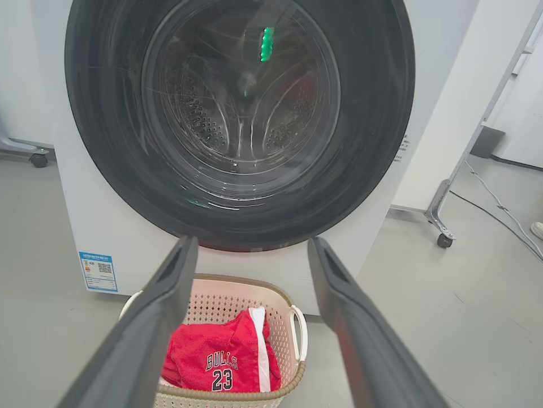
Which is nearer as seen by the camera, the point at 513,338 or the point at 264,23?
the point at 264,23

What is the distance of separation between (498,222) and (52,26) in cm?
169.4

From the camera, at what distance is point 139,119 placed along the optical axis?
407 millimetres

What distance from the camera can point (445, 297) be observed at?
30.39 inches

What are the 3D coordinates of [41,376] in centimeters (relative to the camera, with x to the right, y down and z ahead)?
(-35.2, 26.3, 38.1)

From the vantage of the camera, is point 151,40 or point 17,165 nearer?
point 151,40

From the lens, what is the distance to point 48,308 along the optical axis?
47.6 centimetres

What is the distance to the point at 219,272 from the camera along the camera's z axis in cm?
53.6

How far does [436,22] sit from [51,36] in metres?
0.51

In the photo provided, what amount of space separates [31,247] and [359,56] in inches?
29.26

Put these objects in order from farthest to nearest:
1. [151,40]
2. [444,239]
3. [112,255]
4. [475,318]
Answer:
[444,239] → [475,318] → [112,255] → [151,40]

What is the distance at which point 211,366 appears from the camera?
402 millimetres

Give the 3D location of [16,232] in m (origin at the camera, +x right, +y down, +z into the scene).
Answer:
(-0.599, 0.065, 0.605)

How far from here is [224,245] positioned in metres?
0.48

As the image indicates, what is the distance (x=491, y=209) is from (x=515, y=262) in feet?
1.59

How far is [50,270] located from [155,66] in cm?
47.6

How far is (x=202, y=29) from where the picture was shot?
0.39 m

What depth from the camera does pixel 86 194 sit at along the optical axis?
0.46 m

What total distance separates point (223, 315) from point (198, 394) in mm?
195

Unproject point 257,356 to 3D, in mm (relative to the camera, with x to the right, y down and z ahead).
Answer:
(-21, 237, 419)

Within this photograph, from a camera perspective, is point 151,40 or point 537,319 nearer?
point 151,40

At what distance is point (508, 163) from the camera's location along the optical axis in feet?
7.72

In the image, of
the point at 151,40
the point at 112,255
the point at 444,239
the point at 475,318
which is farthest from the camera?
the point at 444,239
